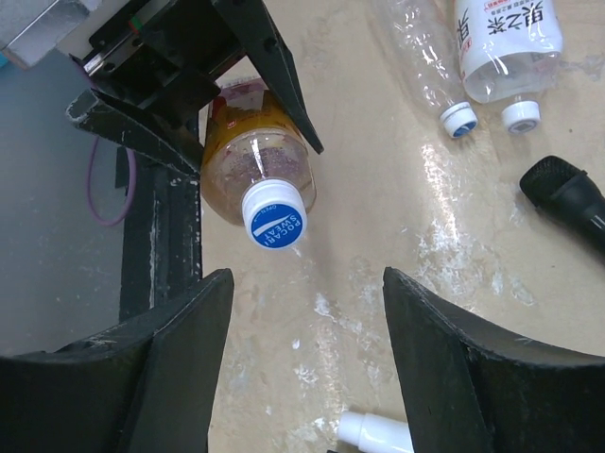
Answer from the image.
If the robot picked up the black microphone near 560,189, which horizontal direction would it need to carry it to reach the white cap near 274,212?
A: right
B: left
B
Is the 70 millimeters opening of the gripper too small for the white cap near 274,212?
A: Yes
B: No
B
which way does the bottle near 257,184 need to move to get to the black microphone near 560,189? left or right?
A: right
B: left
A
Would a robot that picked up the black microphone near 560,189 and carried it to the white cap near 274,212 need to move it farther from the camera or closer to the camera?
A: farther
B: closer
B
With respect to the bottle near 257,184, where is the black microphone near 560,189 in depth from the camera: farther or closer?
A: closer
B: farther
B
